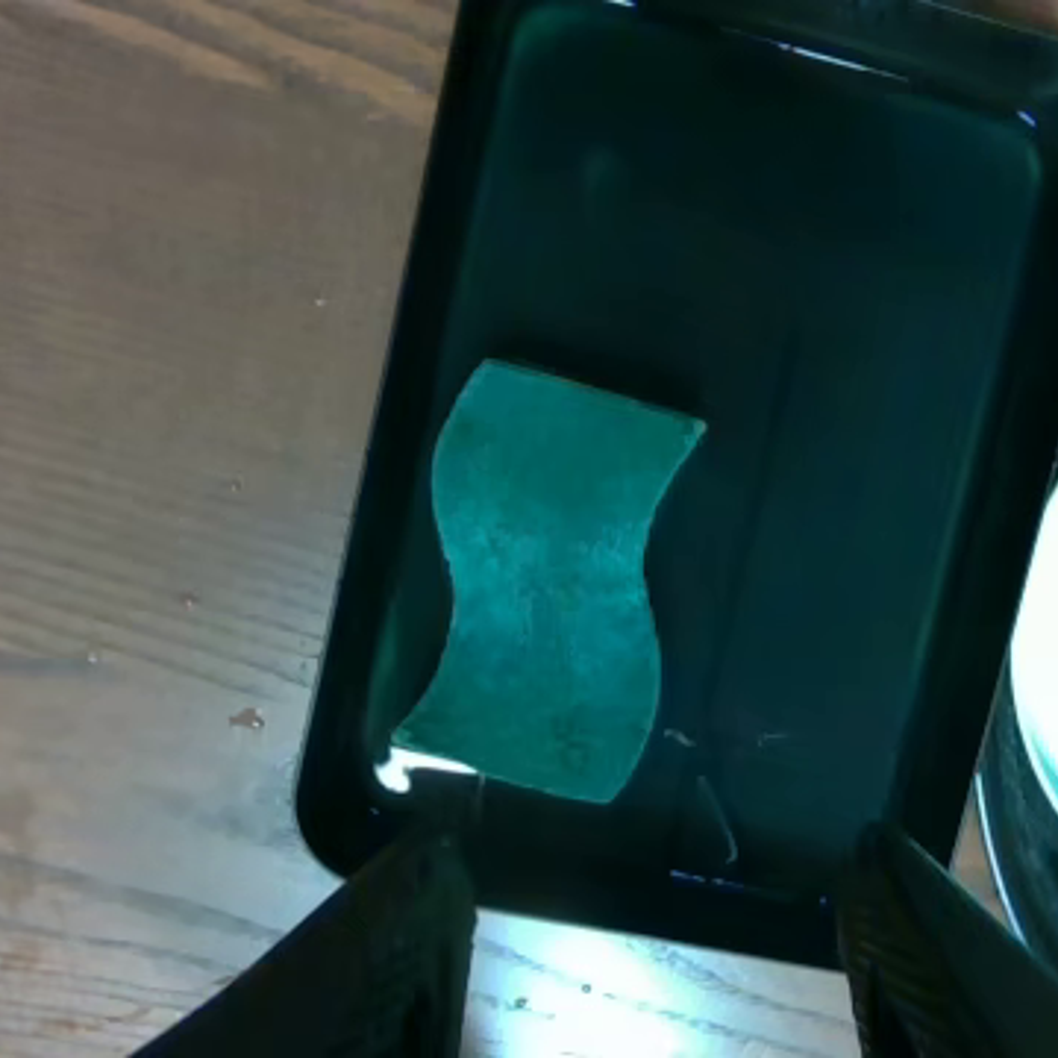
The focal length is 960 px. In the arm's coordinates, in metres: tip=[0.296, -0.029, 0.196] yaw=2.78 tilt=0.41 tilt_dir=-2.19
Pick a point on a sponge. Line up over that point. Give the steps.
Sponge: pixel (556, 615)
Where the gripper would land: (585, 609)
Offset right in the picture ≈ -0.008 m
Offset up in the picture ≈ -0.002 m
Picture right, in the arm's axes = (cos(yaw), sin(yaw)) = (cos(2.78), sin(2.78)) = (-0.935, 0.354)
Picture up, in the arm's axes = (-sin(yaw), cos(yaw)) = (-0.354, -0.935)
Move = offset right × picture right + offset up × picture up = -0.008 × (-0.935, 0.354) + (-0.002) × (-0.354, -0.935) = (0.008, -0.001) m
New position = tip + move = (0.296, -0.029) + (0.008, -0.001) = (0.304, -0.030) m
Length of the move = √(0.008² + (-0.001)²) = 0.008 m
Lined up before the move (within 0.02 m)? 0.008 < 0.02, so yes
